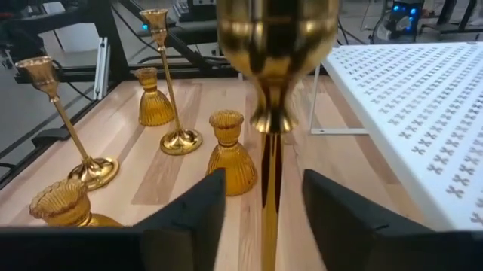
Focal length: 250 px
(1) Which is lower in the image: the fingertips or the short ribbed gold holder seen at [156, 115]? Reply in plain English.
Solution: In the image, the fingertips appear lower than the short ribbed gold holder seen at [156, 115].
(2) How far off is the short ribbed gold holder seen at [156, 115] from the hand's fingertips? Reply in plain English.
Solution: The distance separating the short ribbed gold holder seen at [156, 115] from the fingertips is 369 mm.
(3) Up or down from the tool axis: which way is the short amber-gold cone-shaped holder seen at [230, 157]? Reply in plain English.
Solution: For pointing at the short amber-gold cone-shaped holder seen at [230, 157], the required vertical shift in the gripper's own frame is down.
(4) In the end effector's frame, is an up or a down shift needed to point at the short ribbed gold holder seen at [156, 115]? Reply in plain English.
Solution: In gripper coordinates, the vertical direction toward the short ribbed gold holder seen at [156, 115] is down.
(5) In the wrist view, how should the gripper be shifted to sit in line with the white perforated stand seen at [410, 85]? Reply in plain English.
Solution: The lateral and vertical move bringing the gripper in line with the white perforated stand seen at [410, 85] is 139 mm right and 23 mm up.
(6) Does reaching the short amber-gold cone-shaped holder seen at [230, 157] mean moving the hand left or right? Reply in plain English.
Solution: To grasp the short amber-gold cone-shaped holder seen at [230, 157], the jaws have to slide left.
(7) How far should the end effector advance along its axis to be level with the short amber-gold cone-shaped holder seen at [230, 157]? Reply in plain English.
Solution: The approach-axis offset between the TCP and the short amber-gold cone-shaped holder seen at [230, 157] is 167 mm.
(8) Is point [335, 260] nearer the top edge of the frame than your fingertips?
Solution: No.
